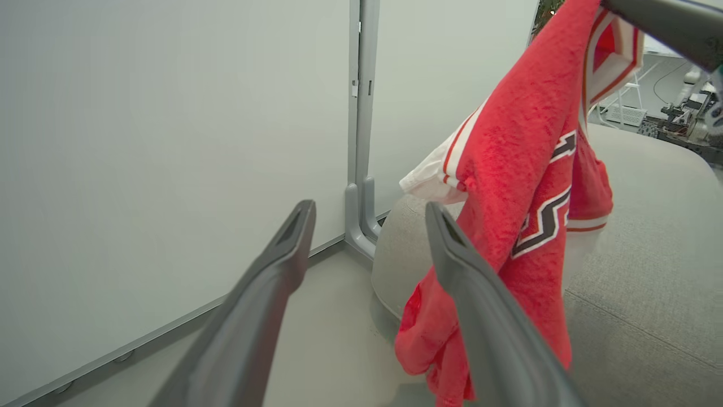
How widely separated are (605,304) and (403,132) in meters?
0.645

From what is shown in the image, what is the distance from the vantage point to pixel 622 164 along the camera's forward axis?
629 millimetres

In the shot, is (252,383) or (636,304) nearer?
(252,383)

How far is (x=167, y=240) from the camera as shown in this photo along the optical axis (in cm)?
48.7

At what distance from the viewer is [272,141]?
1.841 ft

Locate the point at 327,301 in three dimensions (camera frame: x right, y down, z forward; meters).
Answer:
(-0.088, 0.277, 0.708)

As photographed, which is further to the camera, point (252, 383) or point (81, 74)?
point (81, 74)

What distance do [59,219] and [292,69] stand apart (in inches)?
17.34

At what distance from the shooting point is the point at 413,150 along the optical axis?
36.36 inches

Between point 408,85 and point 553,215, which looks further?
point 408,85

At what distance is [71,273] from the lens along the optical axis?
15.76 inches

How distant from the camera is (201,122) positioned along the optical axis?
1.502 feet

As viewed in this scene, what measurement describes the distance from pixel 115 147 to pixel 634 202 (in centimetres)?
84.7

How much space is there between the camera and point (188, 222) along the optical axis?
50.3 cm

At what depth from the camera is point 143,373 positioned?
52.3cm

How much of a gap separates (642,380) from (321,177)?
63.1 centimetres

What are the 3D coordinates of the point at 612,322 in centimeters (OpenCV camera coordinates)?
(29.6, 15.2, 31.2)

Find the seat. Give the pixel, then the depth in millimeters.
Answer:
(638, 254), 360 millimeters
